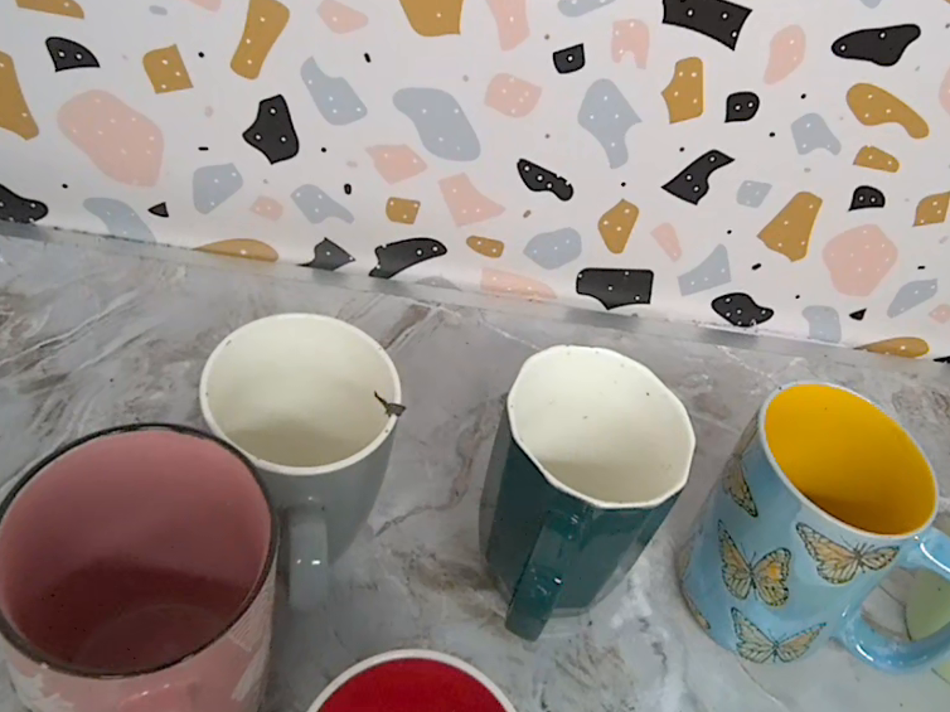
Does the width of the teal cup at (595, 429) fall short of 5.1 cm?

nope

what sideways direction should the pink mug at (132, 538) move in to be centred in the image horizontally?

right

In the wrist camera image, which vertical direction is the handle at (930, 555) from the teal cup? Reply with down or up.

down

Seen from the wrist camera, is moving the pink mug toward the teal cup a move to the right or to the left?

right

